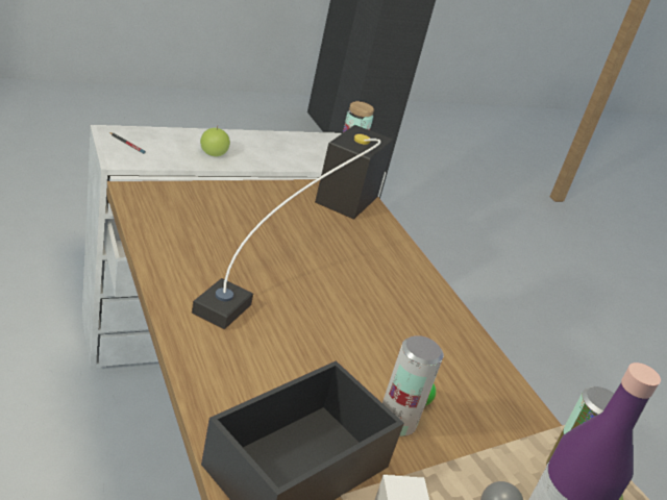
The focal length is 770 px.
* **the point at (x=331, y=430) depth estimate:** 991 mm
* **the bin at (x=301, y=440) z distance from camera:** 967 mm
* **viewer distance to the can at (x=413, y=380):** 955 mm
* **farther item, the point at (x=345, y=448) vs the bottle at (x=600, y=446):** the point at (x=345, y=448)
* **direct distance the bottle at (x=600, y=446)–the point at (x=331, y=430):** 358 mm
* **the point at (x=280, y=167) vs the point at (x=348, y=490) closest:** the point at (x=348, y=490)
